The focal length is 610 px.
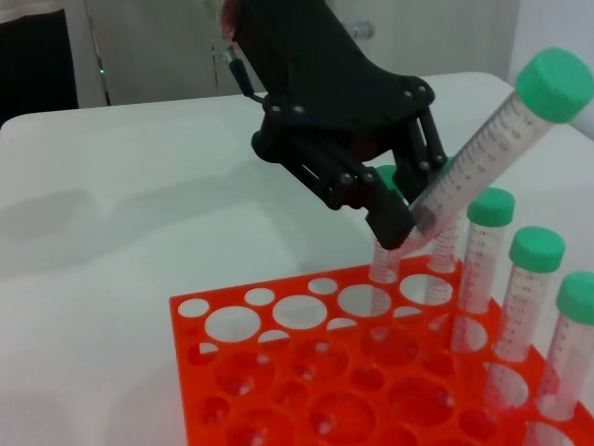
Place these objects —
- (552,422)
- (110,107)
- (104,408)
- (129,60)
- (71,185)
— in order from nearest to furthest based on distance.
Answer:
1. (552,422)
2. (104,408)
3. (71,185)
4. (110,107)
5. (129,60)

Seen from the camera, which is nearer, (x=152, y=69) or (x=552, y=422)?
(x=552, y=422)

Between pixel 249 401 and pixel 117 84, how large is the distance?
6.490 feet

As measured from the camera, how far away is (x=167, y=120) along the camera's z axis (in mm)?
708

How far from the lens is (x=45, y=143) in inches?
25.84

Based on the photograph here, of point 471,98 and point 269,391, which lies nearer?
point 269,391

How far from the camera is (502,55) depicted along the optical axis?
1086mm

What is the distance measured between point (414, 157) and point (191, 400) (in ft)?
0.52

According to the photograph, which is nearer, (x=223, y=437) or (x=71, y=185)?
(x=223, y=437)

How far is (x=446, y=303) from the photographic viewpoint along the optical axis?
1.123 feet

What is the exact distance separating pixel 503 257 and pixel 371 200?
238 millimetres

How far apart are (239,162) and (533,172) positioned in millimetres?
288

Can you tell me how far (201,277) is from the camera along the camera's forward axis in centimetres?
46.4

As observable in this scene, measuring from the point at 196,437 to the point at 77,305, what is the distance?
7.79 inches

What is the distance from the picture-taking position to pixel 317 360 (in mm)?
319

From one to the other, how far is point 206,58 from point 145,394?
71.55 inches

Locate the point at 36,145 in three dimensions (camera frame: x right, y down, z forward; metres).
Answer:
(-0.274, -0.082, 0.651)

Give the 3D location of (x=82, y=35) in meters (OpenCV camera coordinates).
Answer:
(-0.690, -0.605, 2.006)

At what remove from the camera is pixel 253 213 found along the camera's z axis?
54.2 centimetres

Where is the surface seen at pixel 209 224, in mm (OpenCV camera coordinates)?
(-75, 1, 526)

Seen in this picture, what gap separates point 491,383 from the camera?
0.30 m

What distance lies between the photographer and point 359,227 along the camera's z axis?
522 mm

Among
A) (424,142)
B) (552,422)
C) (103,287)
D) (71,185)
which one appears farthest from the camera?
(71,185)
